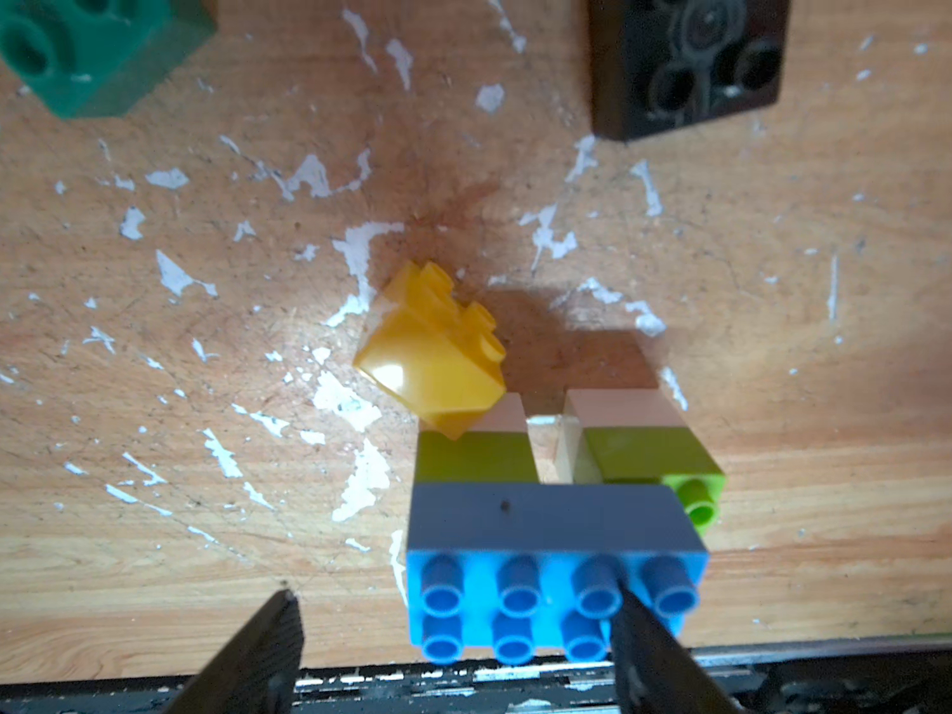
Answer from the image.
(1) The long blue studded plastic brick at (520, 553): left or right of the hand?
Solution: Hmm, right.
